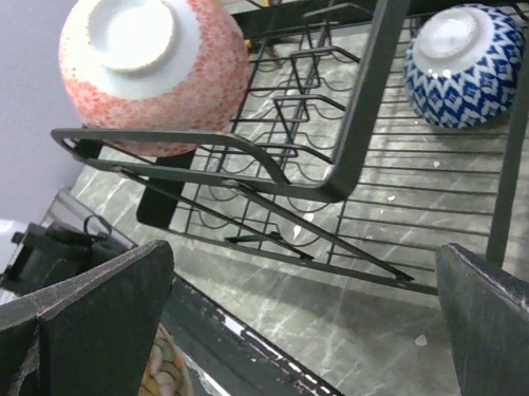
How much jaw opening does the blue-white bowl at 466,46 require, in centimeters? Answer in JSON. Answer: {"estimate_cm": 9.5}
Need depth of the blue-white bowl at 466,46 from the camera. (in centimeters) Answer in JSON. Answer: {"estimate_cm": 36.3}
